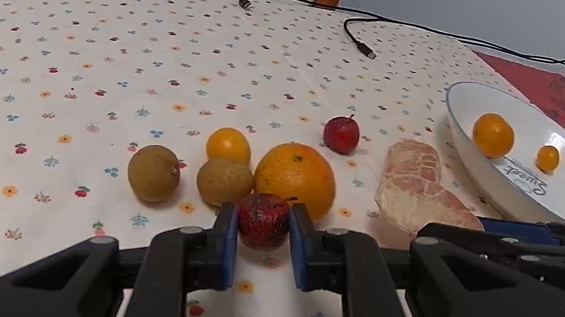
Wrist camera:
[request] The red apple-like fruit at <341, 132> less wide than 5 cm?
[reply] Yep.
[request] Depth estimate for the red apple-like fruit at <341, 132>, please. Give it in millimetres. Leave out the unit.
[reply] 269
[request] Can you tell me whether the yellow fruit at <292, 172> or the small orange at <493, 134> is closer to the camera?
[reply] yellow fruit
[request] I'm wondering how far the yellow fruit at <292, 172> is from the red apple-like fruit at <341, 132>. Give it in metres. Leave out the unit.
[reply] 0.088
